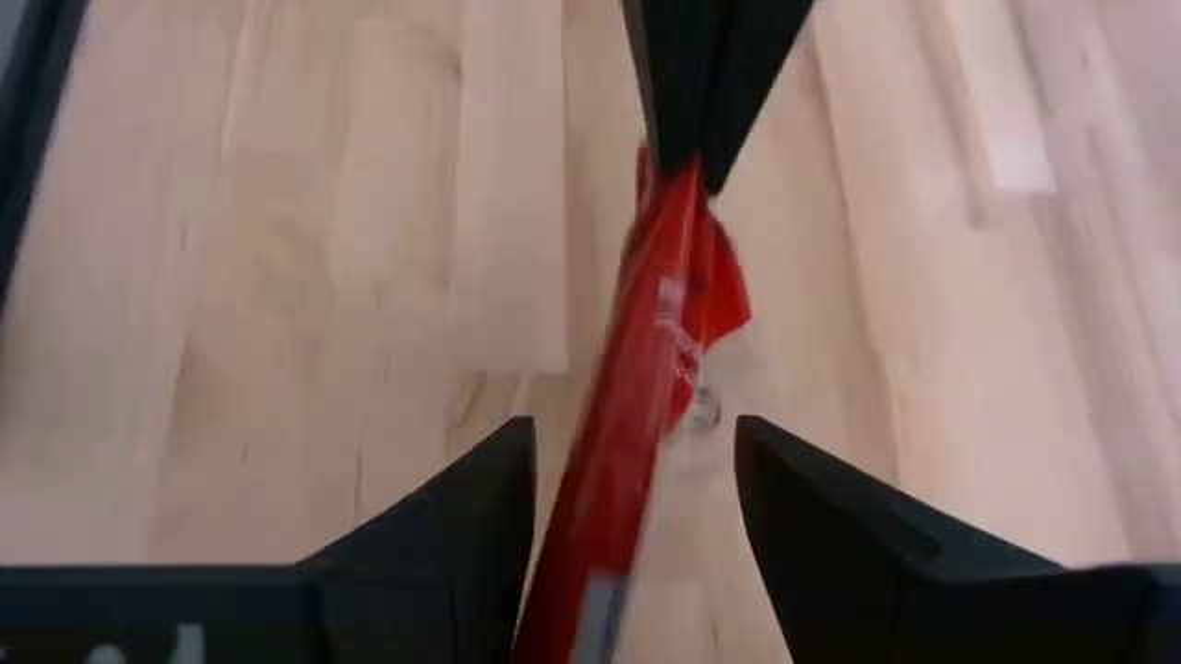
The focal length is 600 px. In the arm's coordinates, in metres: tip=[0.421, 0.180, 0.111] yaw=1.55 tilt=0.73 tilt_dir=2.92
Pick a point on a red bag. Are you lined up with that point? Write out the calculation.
Red bag: at (683, 305)
Where the gripper would land, going straight down: (645, 436)
Gap right in the image: about 0.001 m
Gap up in the image: about 0.017 m
Image right, in the arm's axes = (cos(yaw), sin(yaw)) = (cos(1.55), sin(1.55)) = (0.021, 1.000)
Image up, in the arm's axes = (-sin(yaw), cos(yaw)) = (-1.000, 0.021)
Move = gap right * image right + gap up * image up = 0.001 * (0.021, 1.000) + 0.017 * (-1.000, 0.021) = (-0.017, 0.001) m
Goal = tip + move = (0.421, 0.180) + (-0.017, 0.001) = (0.404, 0.181) m
Length of the move = sqrt((-0.017)^2 + 0.001^2) = 0.017 m
Lined up (within 0.02 m)? 0.017 < 0.02, so yes
